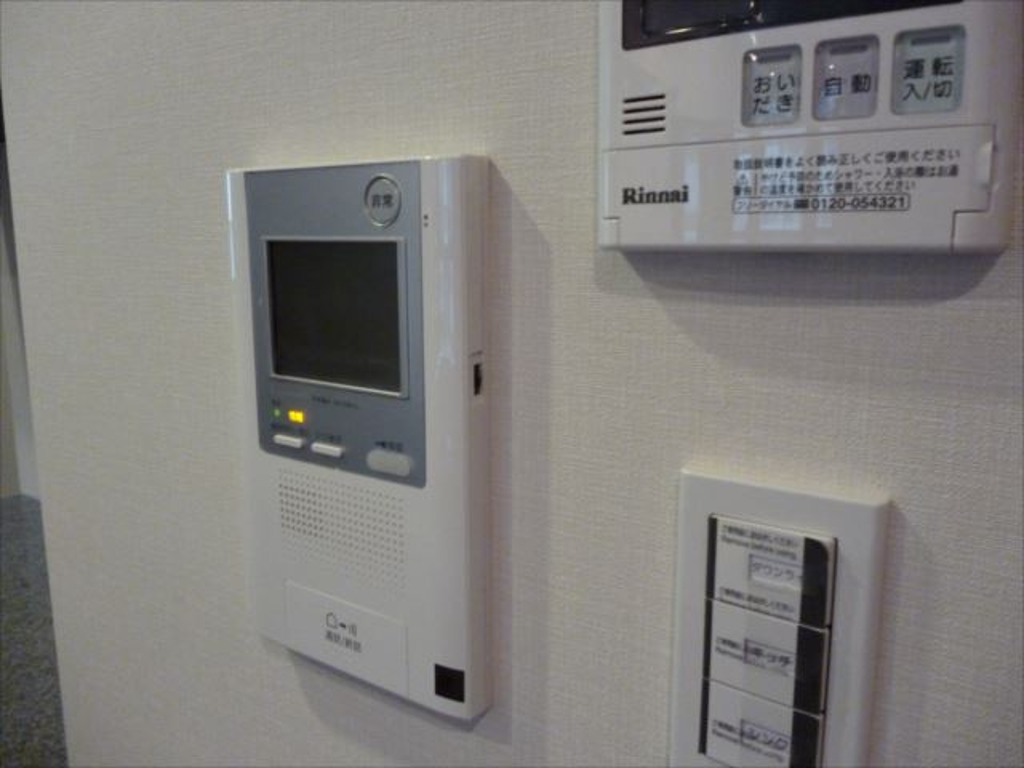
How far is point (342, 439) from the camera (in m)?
0.393
